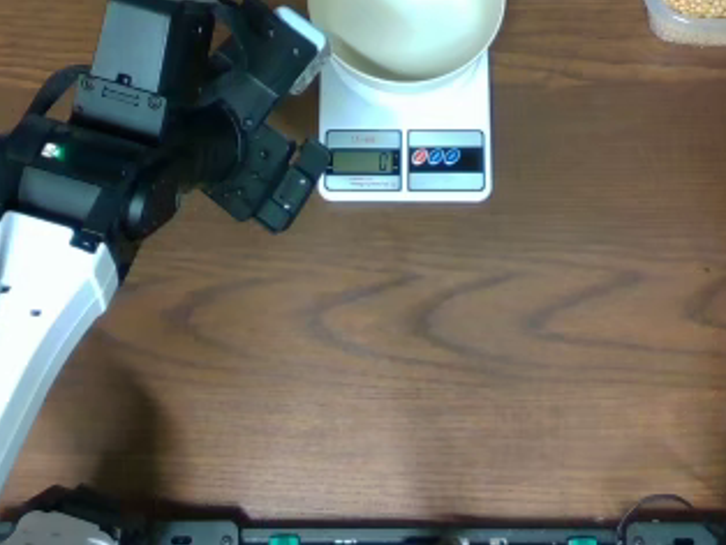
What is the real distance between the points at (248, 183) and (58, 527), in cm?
25.4
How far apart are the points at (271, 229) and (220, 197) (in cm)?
4.0
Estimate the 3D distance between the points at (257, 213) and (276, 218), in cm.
1.4
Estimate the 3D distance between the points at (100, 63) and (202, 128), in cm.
8.8
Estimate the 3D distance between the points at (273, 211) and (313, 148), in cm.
4.9
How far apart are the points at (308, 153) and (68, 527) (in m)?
0.289
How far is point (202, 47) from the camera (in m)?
0.577
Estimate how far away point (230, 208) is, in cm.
67.9
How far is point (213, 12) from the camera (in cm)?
57.8
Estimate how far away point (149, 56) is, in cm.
54.6
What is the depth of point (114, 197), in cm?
49.8
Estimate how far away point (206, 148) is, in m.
0.621
